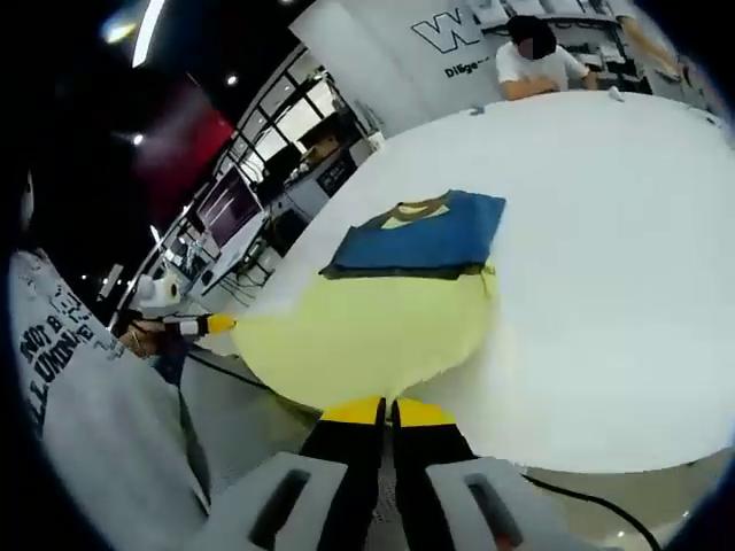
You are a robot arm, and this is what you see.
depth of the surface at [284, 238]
104.5 in.
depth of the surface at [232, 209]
31.1 in.
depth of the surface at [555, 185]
11.7 in.
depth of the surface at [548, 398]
6.1 in.
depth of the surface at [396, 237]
16.7 in.
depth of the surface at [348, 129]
92.8 in.
